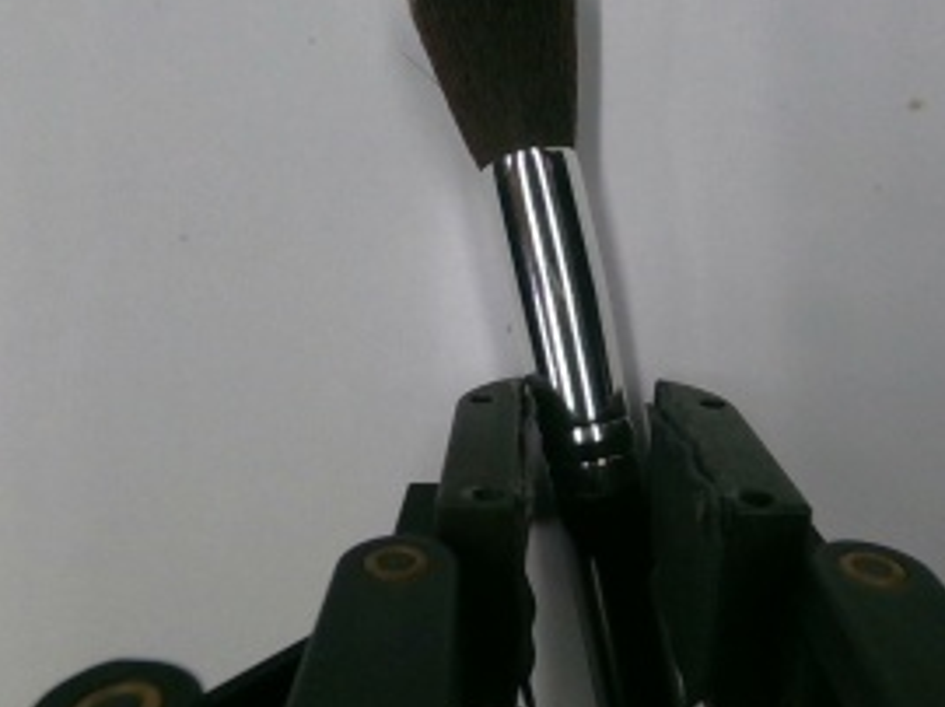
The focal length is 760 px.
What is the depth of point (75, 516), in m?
0.112
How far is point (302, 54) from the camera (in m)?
0.115
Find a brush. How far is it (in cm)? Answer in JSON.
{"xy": [491, 8], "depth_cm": 9.2}
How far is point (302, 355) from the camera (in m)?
0.113
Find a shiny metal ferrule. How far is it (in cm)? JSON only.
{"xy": [537, 173], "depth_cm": 9.2}
